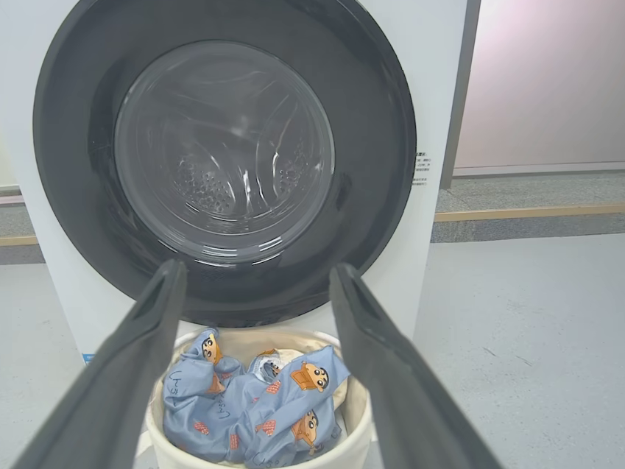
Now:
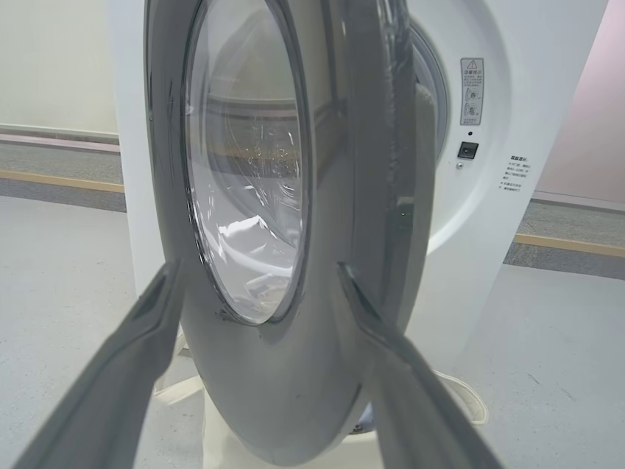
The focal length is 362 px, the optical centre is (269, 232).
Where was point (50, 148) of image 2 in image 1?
out of view
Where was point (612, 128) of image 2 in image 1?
[522, 98]
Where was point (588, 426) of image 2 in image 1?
[545, 387]
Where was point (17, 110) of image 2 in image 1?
out of view
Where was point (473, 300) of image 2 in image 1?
[409, 292]
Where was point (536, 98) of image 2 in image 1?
[420, 96]
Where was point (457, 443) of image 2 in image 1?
on the gripper
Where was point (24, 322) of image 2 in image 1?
out of view
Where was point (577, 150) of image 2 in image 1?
[496, 124]
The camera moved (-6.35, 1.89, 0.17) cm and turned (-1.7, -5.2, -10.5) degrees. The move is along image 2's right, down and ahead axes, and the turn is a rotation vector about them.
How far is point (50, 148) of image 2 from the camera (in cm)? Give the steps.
Same point in image 1: out of view, so can't triangulate
Depth ≈ 150.3 cm
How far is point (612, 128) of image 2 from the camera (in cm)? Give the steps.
Same point in image 1: (522, 98)
Lens distortion: too large to triangulate
Depth ≈ 130.2 cm
